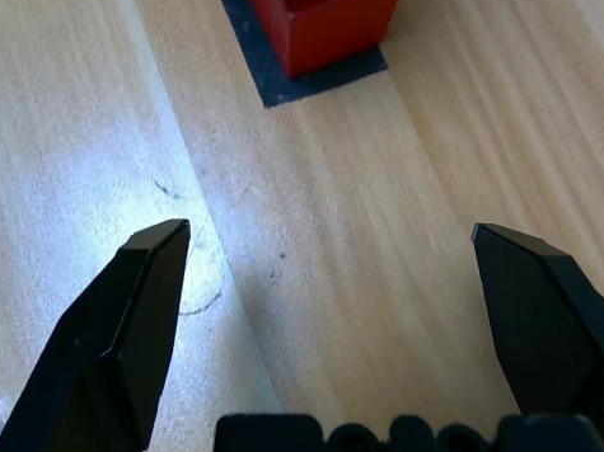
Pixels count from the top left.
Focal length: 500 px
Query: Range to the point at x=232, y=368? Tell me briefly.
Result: The scene depth at the point at x=232, y=368 is 165 millimeters.
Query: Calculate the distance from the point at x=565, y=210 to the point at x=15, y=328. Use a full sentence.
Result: The actual distance between the point at x=565, y=210 and the point at x=15, y=328 is close to 193 millimeters.
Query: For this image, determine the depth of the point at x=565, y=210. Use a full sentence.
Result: The range from the camera to the point at x=565, y=210 is 179 millimeters.
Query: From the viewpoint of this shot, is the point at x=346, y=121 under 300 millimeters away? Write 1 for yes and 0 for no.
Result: 1
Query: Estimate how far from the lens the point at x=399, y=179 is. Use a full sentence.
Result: The point at x=399, y=179 has a depth from the camera of 181 millimeters.
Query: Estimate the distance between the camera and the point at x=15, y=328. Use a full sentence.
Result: Looking through the camera, the point at x=15, y=328 is about 162 millimeters away.
